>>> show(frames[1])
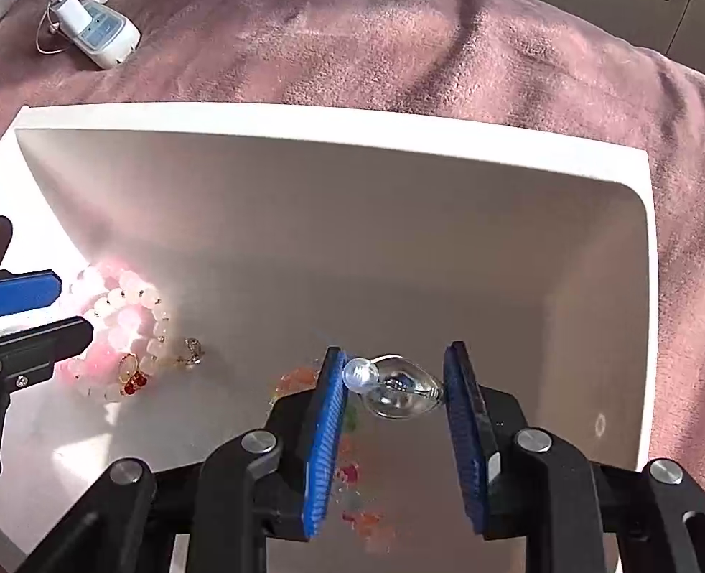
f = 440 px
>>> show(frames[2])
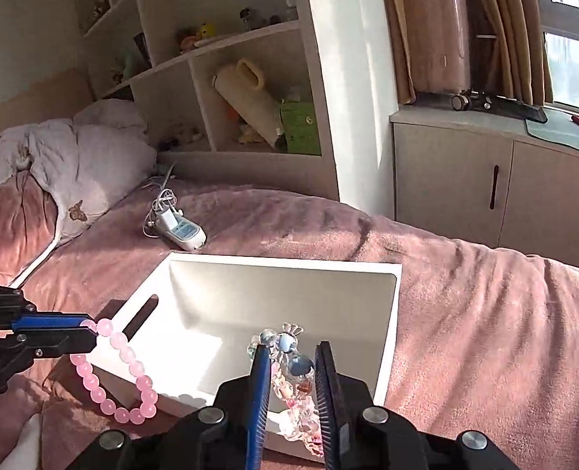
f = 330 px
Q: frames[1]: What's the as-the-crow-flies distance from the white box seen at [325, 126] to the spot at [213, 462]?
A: approximately 97 mm
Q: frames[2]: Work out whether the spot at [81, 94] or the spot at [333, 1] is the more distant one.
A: the spot at [81, 94]
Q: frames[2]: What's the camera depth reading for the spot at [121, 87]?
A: approximately 993 mm
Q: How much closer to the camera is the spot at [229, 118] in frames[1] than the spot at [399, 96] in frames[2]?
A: 761 mm
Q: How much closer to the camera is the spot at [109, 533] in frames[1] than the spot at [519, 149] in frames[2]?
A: 613 mm
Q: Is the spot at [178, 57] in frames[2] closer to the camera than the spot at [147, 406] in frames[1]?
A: no
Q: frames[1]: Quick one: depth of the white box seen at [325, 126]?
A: approximately 127 mm
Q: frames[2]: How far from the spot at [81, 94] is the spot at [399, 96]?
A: approximately 1249 mm
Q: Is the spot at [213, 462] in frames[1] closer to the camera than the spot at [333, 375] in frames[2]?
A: yes
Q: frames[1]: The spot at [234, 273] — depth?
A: approximately 227 mm
